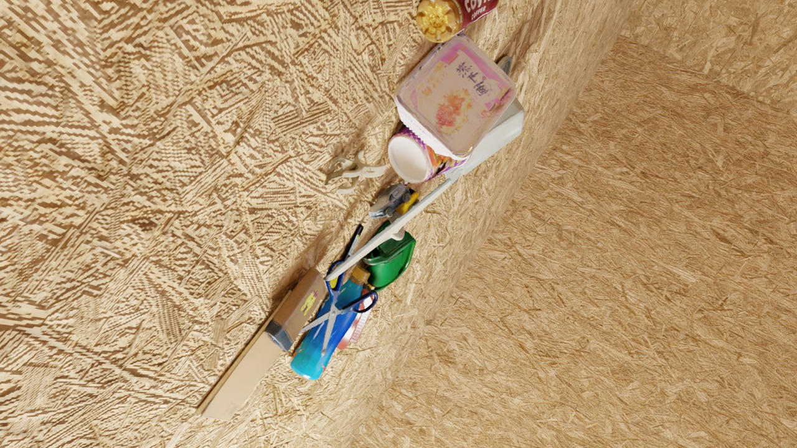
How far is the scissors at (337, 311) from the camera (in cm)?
97.3
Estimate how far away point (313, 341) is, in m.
1.00
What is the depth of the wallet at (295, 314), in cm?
83.9
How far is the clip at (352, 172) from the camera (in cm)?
75.1
